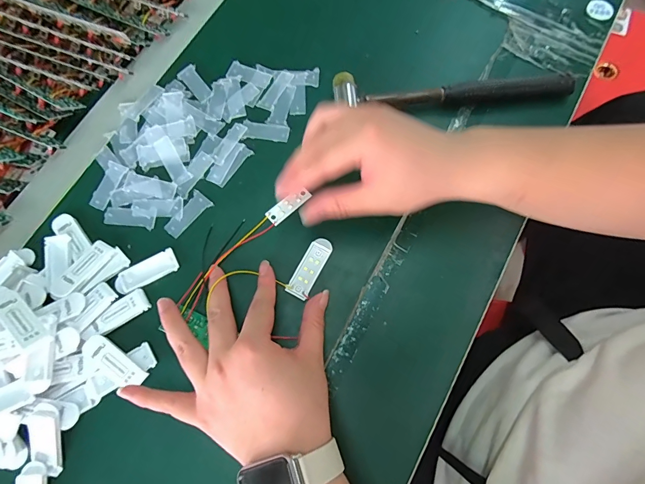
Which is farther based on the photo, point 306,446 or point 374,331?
point 374,331

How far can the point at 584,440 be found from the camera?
0.846ft

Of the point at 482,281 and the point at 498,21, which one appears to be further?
the point at 498,21

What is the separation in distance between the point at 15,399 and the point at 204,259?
0.17 meters

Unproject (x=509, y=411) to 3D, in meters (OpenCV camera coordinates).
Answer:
(0.171, 0.156, 0.337)

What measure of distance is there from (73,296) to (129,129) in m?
0.17

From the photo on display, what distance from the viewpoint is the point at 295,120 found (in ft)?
1.24

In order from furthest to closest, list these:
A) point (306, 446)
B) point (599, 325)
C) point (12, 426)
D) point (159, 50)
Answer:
point (159, 50) → point (599, 325) → point (12, 426) → point (306, 446)

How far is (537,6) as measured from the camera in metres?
0.41

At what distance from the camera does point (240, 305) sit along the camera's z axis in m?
0.31

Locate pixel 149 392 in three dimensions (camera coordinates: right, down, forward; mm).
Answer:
(-133, 116, 283)

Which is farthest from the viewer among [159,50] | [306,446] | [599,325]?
[159,50]

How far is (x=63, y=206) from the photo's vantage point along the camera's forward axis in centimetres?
35.1

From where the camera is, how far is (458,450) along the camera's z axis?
353 mm

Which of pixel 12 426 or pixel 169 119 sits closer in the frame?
pixel 12 426

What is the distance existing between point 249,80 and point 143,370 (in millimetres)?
296

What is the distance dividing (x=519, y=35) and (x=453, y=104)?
0.404ft

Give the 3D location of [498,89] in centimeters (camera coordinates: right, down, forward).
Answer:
(17.2, -14.9, 36.0)

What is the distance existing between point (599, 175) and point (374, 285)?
0.619ft

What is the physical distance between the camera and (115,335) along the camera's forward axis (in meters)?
0.31

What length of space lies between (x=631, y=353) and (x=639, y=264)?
22.6 cm

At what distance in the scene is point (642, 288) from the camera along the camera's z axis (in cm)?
44.3

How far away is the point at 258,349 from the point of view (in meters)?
0.26
